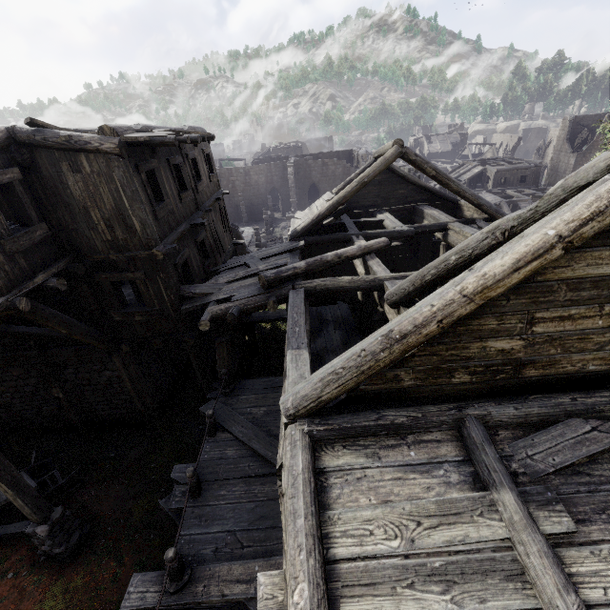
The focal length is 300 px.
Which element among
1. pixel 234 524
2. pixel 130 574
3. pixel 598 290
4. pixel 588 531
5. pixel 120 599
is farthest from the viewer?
pixel 130 574

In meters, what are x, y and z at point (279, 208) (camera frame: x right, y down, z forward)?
(-3.85, -14.73, 46.44)

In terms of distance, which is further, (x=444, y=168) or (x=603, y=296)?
(x=444, y=168)

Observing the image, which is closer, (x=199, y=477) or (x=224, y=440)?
(x=199, y=477)

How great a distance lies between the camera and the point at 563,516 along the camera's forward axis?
3.05 metres

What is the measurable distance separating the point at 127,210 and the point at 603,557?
397 inches

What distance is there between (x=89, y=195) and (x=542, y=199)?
367 inches

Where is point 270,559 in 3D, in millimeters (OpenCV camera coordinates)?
(-597, 4356, 5230)

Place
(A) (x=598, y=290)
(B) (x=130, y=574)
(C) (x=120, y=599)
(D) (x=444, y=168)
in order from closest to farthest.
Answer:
(A) (x=598, y=290) → (C) (x=120, y=599) → (B) (x=130, y=574) → (D) (x=444, y=168)

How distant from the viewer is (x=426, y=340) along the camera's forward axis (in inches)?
140

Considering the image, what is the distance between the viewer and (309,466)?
3.56 meters

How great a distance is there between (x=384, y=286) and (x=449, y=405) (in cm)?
434

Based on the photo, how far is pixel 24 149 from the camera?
7082 millimetres

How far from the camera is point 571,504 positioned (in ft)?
10.5

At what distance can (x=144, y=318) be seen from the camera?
30.2 feet

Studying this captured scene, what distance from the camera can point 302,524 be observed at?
3.09 metres

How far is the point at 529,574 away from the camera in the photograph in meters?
2.79

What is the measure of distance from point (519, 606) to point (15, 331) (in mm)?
11218

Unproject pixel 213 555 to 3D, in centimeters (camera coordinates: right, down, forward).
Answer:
(-166, 452, 551)

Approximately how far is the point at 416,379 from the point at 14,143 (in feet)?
32.2

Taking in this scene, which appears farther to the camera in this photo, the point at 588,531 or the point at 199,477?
the point at 199,477

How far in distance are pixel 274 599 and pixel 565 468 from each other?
3396mm

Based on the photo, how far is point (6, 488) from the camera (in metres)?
6.11
